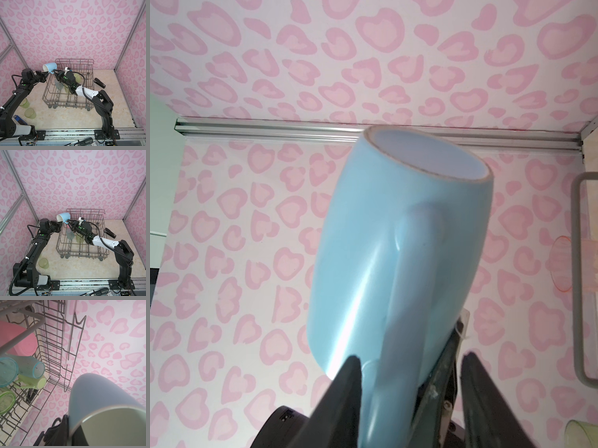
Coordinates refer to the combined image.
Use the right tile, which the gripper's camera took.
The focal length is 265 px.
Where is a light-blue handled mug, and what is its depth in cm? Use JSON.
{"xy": [391, 247], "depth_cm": 9.2}
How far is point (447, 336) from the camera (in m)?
0.129
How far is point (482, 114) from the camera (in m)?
0.560
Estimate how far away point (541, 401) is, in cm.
52.1
